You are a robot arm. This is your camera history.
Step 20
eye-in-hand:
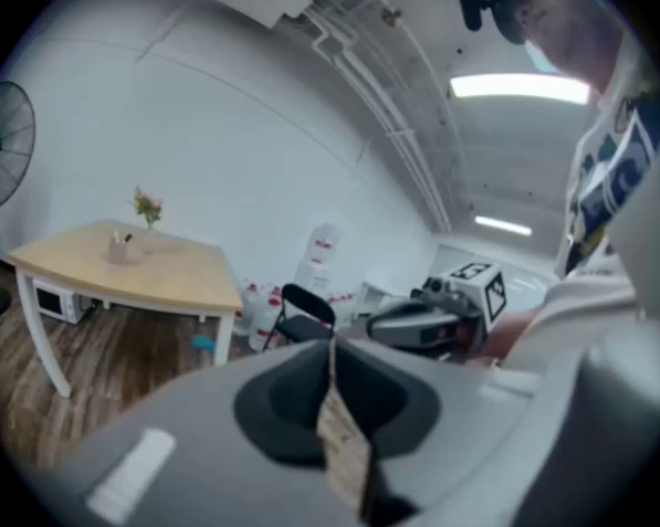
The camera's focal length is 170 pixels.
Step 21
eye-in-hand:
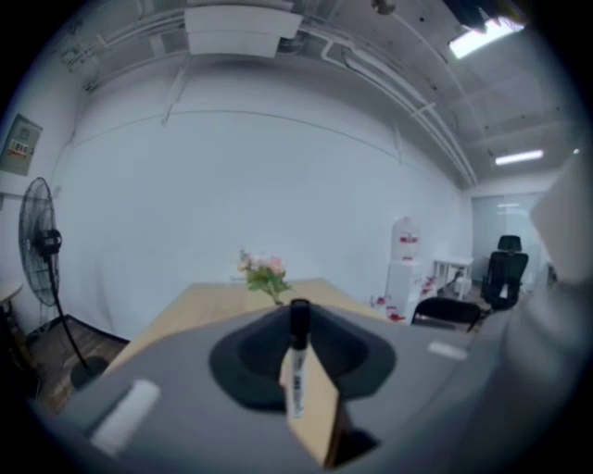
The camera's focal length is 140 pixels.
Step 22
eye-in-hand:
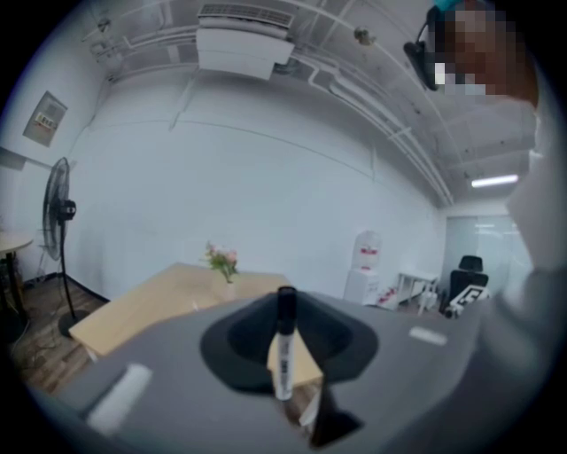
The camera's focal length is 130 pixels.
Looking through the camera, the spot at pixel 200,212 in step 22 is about 105 centimetres away.
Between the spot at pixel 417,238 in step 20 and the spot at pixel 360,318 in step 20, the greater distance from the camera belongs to the spot at pixel 417,238 in step 20.
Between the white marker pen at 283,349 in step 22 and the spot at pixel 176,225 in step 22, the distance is 130 centimetres.
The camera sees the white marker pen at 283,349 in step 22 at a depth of 11 centimetres.
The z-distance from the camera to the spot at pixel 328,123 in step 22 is 150 centimetres.
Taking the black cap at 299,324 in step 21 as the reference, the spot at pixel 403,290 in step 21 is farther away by 109 centimetres.
